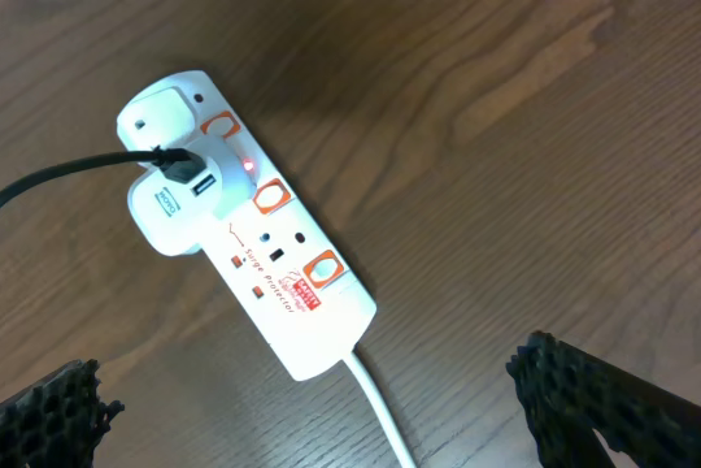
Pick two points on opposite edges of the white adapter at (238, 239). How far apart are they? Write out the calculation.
Real size ≈ 20.7 cm
Endpoints: (134, 98), (331, 364)
Size in pixels = √((331 − 134)² + (364 − 98)²) = 331 px
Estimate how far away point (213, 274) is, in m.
0.28
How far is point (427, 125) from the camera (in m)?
0.27
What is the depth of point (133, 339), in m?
0.29
